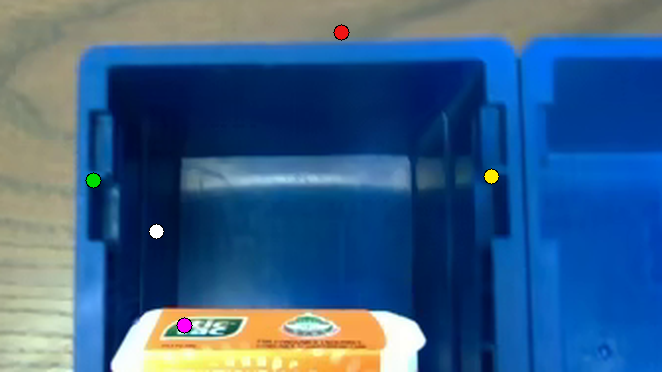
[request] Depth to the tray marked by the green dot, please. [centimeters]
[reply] Around 13.9 cm.
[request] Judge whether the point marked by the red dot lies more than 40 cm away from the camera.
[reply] No
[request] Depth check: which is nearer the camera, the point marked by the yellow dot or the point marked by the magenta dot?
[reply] The point marked by the magenta dot is closer.
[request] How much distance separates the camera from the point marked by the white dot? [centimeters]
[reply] That's 18.1 cm.
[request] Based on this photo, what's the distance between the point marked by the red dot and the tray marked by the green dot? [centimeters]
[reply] That's roughly 12.2 cm.
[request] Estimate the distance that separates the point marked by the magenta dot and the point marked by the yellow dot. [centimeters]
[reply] Just about 8.7 cm.
